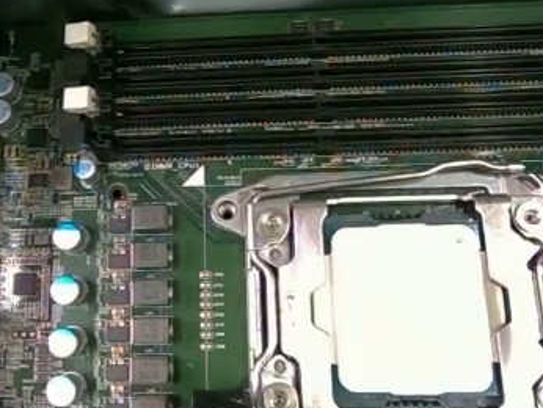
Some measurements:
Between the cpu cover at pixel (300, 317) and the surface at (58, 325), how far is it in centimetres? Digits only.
6.7

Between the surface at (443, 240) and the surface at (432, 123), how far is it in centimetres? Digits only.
3.6

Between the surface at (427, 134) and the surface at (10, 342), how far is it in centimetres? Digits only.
13.3

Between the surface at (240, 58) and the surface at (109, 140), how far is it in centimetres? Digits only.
4.7

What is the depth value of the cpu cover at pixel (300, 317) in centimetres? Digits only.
16.8

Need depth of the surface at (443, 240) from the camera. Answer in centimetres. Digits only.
17.2

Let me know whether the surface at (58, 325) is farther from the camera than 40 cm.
no

